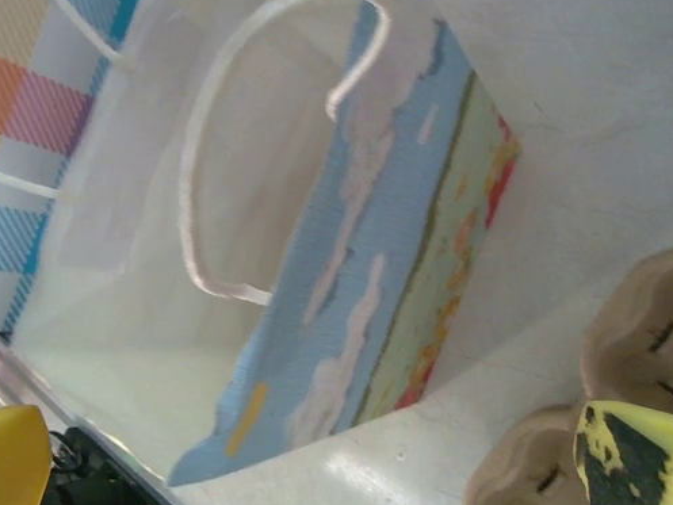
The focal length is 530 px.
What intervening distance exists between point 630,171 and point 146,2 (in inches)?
12.65

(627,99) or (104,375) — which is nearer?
(104,375)

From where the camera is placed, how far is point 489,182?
0.364 m

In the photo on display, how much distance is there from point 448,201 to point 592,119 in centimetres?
15.7

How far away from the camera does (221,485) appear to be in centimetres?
49.1

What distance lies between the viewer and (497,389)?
39.1 cm

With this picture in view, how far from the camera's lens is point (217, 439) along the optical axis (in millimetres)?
182

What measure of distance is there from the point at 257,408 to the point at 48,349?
0.111 meters

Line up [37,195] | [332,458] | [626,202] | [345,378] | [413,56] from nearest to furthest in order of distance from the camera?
[413,56], [345,378], [626,202], [332,458], [37,195]

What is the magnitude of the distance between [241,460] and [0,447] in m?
0.148

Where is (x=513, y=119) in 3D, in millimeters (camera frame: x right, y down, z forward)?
(134, -101, 409)

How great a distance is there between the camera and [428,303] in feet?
1.124

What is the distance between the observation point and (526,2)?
0.415 meters

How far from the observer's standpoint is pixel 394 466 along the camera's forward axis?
41.8 centimetres

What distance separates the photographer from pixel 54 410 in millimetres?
617

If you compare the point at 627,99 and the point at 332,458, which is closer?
the point at 627,99

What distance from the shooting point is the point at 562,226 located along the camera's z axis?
1.259 feet

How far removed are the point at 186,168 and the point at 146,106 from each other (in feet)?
0.139

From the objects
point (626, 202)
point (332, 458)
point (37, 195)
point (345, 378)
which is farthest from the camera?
point (37, 195)

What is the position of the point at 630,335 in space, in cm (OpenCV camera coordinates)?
(15.5, 4.4, 29.2)

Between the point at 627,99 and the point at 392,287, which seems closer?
the point at 392,287

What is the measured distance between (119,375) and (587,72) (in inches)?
14.52

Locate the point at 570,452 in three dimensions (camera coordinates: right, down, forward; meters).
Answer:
(0.137, 0.117, 0.324)
